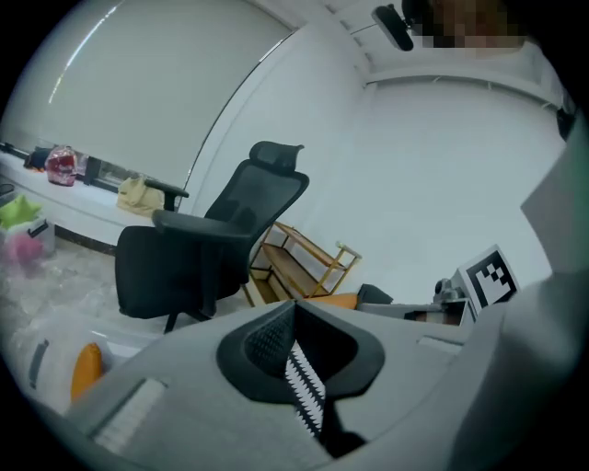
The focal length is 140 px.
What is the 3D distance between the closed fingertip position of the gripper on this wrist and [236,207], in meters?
0.65

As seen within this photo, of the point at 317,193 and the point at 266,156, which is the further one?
the point at 317,193

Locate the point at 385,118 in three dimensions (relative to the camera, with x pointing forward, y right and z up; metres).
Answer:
(1.017, 0.921, 1.184)

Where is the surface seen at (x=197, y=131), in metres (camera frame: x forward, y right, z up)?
(0.646, -0.607, 0.649)

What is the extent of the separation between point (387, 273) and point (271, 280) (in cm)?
100.4

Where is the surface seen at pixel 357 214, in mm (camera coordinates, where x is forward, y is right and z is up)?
(1027, 492, 154)

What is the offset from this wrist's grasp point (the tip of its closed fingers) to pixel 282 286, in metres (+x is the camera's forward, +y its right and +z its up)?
(1.141, -0.115, -0.434)

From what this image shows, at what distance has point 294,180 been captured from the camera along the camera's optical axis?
0.60 m

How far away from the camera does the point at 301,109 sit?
0.77 metres

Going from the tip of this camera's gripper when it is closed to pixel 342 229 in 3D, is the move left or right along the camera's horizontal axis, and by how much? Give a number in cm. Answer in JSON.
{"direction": "right", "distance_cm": 37.0}

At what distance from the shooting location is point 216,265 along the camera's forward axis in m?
0.34

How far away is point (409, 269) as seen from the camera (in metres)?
0.70

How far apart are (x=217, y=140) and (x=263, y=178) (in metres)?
0.42

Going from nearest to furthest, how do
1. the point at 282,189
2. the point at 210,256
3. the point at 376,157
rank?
the point at 210,256
the point at 282,189
the point at 376,157

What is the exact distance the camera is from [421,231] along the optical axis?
72.6 centimetres

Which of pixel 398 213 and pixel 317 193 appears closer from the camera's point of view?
pixel 398 213

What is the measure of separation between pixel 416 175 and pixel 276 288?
1549 millimetres

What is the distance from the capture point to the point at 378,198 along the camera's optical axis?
96.8 cm

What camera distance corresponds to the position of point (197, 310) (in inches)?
15.94

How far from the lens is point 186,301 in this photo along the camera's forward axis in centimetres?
37.2

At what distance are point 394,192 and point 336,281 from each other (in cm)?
79.8

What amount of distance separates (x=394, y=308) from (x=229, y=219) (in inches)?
27.13

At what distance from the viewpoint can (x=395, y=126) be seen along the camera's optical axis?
104.2 cm

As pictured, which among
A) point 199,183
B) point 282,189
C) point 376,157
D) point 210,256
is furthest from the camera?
point 376,157

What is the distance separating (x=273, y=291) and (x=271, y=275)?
15.9 centimetres

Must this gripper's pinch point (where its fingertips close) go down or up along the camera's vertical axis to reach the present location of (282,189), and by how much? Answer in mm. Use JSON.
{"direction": "up", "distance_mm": 252}
